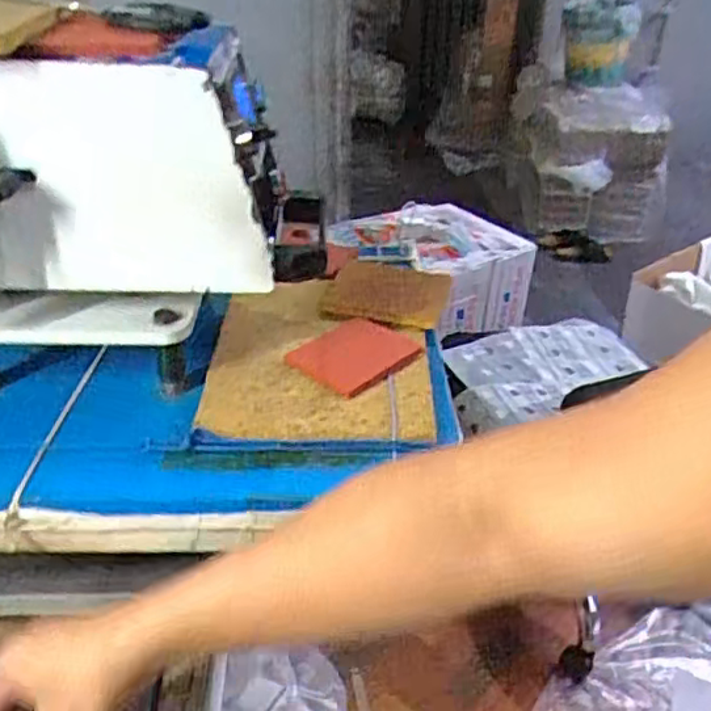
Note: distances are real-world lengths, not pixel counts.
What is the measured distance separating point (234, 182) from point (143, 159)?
0.214 ft

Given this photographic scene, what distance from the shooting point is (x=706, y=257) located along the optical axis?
93.93 inches

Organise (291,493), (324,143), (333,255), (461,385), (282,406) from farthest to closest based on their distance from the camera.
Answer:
1. (324,143)
2. (461,385)
3. (333,255)
4. (282,406)
5. (291,493)

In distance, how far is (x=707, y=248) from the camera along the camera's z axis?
239.0 cm

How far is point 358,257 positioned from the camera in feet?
2.638

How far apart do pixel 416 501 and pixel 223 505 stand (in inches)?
6.86

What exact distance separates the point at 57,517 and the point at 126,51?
1.032 ft

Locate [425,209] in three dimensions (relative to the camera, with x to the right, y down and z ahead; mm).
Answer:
(176, -367, 1873)

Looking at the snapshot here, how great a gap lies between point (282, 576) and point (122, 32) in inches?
13.91

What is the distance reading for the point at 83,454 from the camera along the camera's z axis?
0.536 m

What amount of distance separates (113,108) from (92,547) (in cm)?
30.2

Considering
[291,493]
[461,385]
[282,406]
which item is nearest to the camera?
[291,493]

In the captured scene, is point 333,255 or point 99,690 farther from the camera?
point 333,255

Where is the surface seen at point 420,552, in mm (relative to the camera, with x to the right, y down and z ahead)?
(34, 103, 389)

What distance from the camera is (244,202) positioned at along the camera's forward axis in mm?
524

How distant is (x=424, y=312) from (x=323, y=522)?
319 millimetres

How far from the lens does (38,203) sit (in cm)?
50.2

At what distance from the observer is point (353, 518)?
400 millimetres

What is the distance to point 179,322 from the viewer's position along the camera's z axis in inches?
22.44

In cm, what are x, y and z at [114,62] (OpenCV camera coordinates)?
(-15.3, -18.6, 47.4)

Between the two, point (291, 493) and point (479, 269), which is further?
point (479, 269)

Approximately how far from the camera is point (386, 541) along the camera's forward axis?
394mm

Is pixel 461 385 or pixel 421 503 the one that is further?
pixel 461 385
